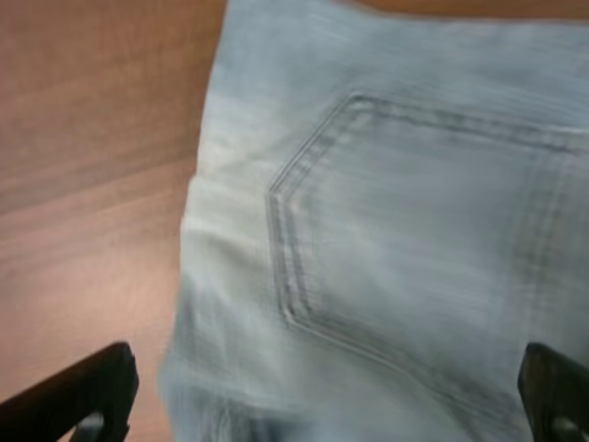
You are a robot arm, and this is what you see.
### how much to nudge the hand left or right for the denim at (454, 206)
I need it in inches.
2.4 inches to the right.

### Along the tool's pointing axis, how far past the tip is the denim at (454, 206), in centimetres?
Around 10.7 centimetres.

